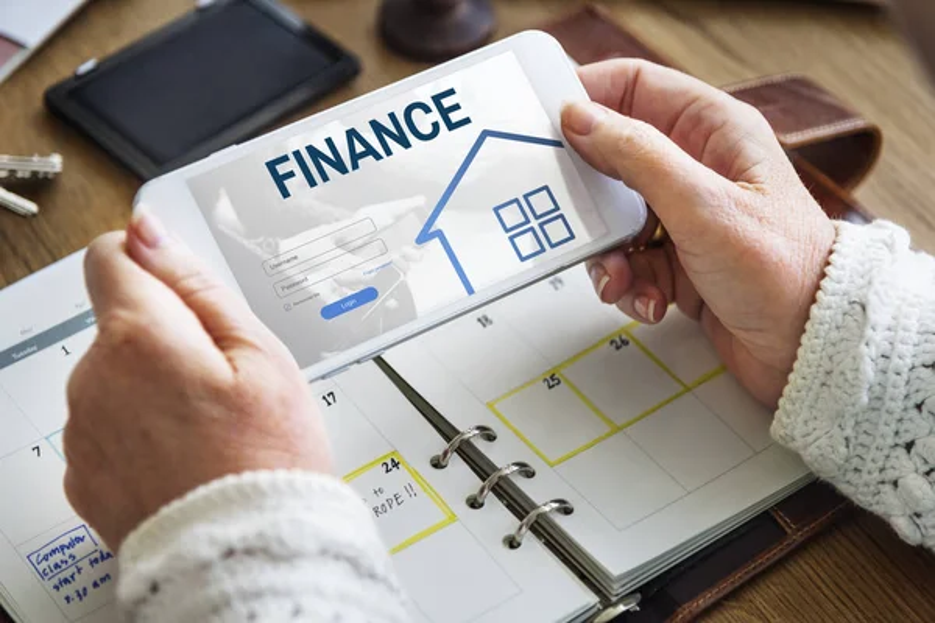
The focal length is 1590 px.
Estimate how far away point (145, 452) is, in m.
0.506
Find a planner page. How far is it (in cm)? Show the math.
Pixel: (606, 419)
Edges: (438, 329), (762, 500)
Size in pixels = √((762 − 438)² + (500 − 329)²) = 366 px
Actual size ≈ 14.0 cm
Distance = focal length × actual size ÷ size in pixels = 1590 × 14.0 ÷ 366 = 60.8 cm
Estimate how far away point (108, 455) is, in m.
0.511
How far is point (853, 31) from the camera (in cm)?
78.0
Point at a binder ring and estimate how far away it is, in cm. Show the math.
Pixel: (494, 478)
Edges: (468, 502), (527, 463)
Size in pixels = √((527 − 468)² + (502 − 463)²) = 71 px
Actual size ≈ 2.6 cm
Distance = focal length × actual size ÷ size in pixels = 1590 × 2.6 ÷ 71 = 58.2 cm
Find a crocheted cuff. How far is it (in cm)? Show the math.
Pixel: (261, 555)
Edges: (120, 558), (385, 549)
Size in pixels = √((385 − 120)² + (558 − 549)²) = 265 px
Actual size ≈ 8.1 cm
Distance = focal length × actual size ÷ size in pixels = 1590 × 8.1 ÷ 265 = 48.6 cm
